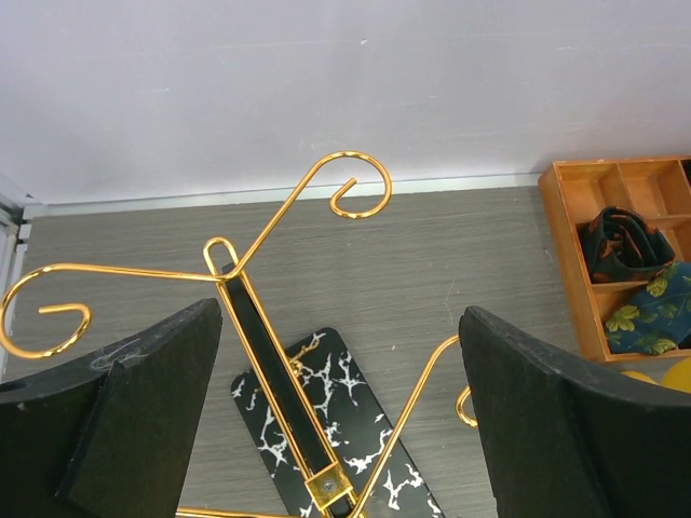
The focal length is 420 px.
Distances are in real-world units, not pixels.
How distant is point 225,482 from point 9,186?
18.25 inches

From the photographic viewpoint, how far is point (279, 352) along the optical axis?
0.244 m

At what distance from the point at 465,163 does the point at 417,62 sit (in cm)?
20.9

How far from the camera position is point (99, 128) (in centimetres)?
45.6

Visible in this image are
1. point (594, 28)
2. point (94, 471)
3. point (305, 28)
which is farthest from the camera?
point (594, 28)

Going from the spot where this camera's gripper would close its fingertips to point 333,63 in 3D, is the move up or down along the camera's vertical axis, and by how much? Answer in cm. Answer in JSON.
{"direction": "up", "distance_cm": 20.5}

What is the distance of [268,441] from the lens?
46.2 cm

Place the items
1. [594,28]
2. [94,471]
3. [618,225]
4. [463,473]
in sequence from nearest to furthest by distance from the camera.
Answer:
[94,471]
[594,28]
[463,473]
[618,225]

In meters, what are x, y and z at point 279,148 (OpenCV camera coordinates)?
(-0.082, -0.137, 0.518)

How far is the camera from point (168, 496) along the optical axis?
107 mm

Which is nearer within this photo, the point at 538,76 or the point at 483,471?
the point at 538,76

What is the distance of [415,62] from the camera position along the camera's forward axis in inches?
16.02

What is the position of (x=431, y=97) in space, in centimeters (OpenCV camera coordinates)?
(9.3, -17.6, 45.6)

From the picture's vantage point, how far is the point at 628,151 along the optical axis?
0.583 m

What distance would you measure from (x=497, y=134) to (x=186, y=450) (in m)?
0.515

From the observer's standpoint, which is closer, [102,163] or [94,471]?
[94,471]

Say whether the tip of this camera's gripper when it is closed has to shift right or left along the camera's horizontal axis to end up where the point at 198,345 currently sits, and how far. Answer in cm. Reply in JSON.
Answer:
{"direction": "left", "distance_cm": 4.2}

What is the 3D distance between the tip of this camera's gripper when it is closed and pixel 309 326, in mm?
383

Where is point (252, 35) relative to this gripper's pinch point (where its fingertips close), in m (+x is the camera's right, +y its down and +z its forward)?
(-0.079, -0.212, 0.214)

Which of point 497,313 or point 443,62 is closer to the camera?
point 443,62

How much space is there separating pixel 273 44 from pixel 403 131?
0.190 metres

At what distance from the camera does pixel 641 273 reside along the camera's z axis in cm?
47.9

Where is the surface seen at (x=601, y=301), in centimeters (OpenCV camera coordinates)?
(32.9, 5.3, 53.8)

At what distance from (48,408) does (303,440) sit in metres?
0.180

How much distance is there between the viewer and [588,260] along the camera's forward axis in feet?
1.668

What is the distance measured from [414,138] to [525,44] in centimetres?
16.1

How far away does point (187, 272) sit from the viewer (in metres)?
0.545
